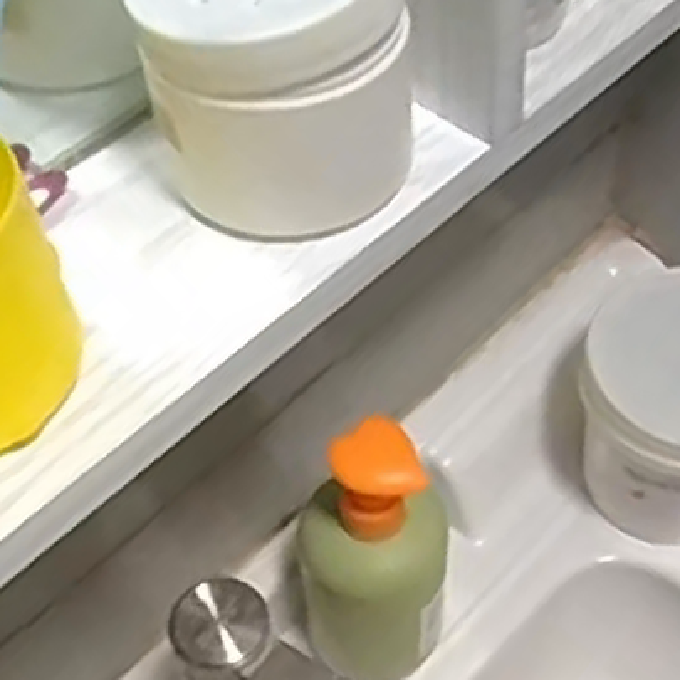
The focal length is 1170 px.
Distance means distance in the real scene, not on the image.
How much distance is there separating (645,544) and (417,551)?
19.8 cm

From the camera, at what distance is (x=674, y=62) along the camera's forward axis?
0.652 m

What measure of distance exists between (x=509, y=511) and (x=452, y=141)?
35.8 cm

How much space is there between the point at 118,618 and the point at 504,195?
0.348 metres

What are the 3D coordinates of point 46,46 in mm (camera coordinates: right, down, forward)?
(-96, -98, 409)

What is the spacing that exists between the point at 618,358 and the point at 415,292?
191 millimetres

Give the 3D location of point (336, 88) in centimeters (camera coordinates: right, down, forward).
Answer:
(0.0, -7.0, 33.0)

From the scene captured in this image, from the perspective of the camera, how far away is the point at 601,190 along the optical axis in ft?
2.422

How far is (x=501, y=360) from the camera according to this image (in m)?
0.722

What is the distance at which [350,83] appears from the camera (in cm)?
33.1

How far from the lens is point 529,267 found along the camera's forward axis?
77.2 centimetres

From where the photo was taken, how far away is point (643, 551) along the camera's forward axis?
682 mm

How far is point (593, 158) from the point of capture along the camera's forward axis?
0.723m

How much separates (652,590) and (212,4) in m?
0.481

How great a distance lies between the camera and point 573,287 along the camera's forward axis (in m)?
0.740

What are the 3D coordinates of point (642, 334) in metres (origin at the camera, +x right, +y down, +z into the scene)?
(0.164, -0.003, 0.618)

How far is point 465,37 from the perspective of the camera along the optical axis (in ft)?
1.219
